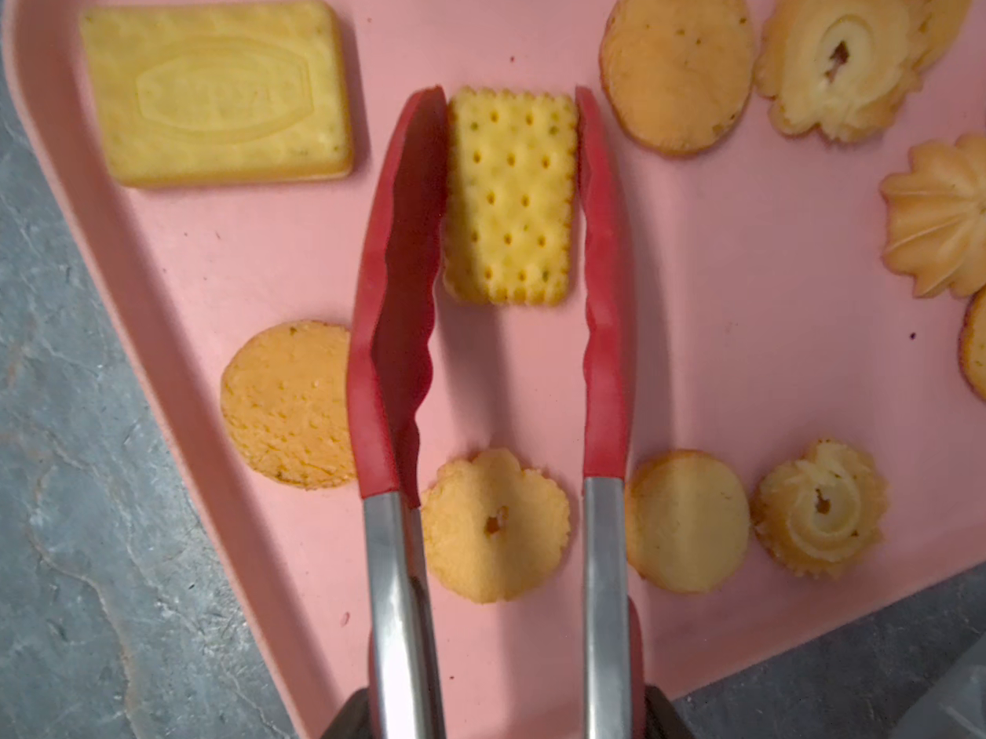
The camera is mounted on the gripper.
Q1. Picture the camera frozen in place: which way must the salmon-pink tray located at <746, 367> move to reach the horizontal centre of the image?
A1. Left.

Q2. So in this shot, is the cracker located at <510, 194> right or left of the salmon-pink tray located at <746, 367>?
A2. Left.

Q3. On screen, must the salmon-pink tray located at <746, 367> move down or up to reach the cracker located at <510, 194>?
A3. Up.

